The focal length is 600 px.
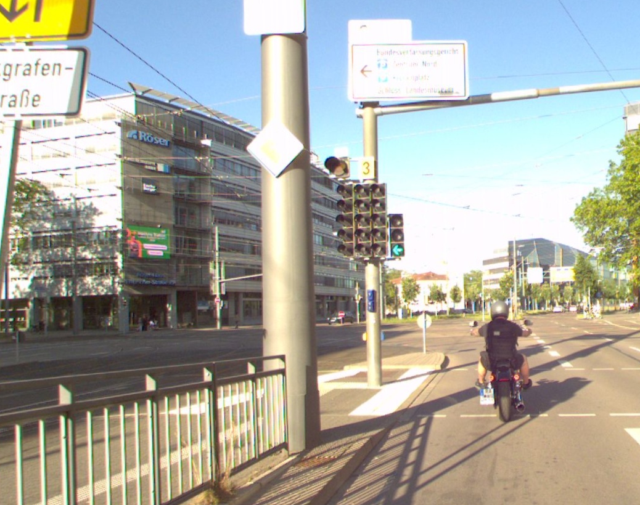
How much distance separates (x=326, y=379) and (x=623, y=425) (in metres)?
6.85

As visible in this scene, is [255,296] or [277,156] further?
[255,296]

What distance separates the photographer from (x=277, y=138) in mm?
6458

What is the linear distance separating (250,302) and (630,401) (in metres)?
76.9

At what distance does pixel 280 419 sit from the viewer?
5916mm

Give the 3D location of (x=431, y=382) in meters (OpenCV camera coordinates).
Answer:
(2.19, 2.50, 11.40)

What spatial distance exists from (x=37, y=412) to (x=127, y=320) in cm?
6108

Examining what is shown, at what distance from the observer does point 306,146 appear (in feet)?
20.6

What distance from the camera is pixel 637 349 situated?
672 inches

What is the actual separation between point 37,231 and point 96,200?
321 inches

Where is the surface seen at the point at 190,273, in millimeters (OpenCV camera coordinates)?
(-13967, 2697, 77947)

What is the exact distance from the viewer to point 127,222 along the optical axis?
229 feet

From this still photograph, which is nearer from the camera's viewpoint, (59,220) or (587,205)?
(587,205)

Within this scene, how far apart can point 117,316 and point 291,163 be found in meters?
66.6

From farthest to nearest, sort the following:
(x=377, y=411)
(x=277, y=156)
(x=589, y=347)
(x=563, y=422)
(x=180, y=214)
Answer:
(x=180, y=214)
(x=589, y=347)
(x=377, y=411)
(x=563, y=422)
(x=277, y=156)

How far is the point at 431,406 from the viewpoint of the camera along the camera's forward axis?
867 cm

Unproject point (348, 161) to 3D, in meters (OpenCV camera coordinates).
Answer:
(0.63, -1.66, 11.55)

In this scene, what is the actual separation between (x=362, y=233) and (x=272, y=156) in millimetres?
5013

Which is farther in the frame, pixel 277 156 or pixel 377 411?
pixel 377 411

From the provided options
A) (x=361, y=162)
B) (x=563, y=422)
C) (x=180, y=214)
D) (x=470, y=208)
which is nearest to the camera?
(x=563, y=422)

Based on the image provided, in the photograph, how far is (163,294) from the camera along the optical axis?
73.1 m

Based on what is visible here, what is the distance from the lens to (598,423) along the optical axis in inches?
268

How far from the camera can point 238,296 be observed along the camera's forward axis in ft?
265
